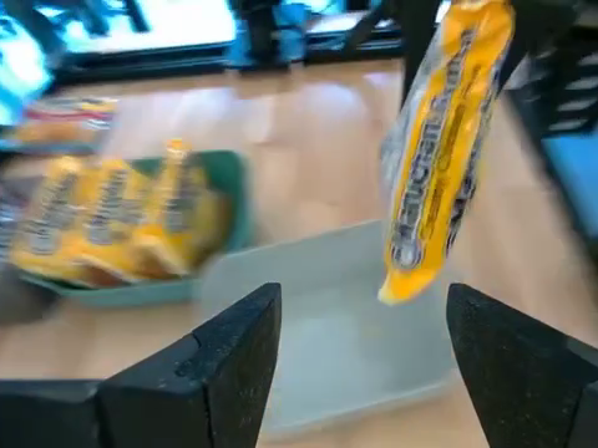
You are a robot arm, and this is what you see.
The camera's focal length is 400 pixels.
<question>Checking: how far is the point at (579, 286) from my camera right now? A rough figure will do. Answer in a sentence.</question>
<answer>The range from the camera to the point at (579, 286) is 36 centimetres.</answer>
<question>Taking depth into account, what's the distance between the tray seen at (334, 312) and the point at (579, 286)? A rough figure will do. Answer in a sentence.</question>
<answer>The 3D distance between the tray seen at (334, 312) and the point at (579, 286) comes to 23 centimetres.</answer>
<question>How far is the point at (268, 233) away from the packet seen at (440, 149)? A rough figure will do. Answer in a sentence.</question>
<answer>Going straight from the point at (268, 233) to the packet seen at (440, 149) covers 30 centimetres.</answer>
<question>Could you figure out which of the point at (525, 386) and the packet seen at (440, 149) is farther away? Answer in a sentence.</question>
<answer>Of the point at (525, 386) and the packet seen at (440, 149), the more remote from the camera is the packet seen at (440, 149).</answer>
